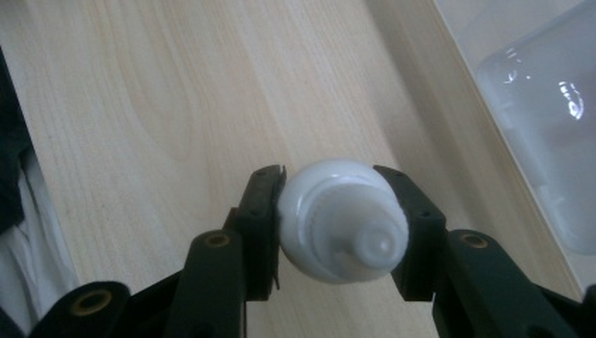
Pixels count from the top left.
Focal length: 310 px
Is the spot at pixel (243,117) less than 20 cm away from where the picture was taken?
yes
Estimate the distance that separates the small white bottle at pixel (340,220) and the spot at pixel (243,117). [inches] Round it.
approx. 4 in
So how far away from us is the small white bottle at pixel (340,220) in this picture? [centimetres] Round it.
approx. 7 cm
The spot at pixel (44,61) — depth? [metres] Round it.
approx. 0.15 m
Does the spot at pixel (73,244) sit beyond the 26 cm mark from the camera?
no
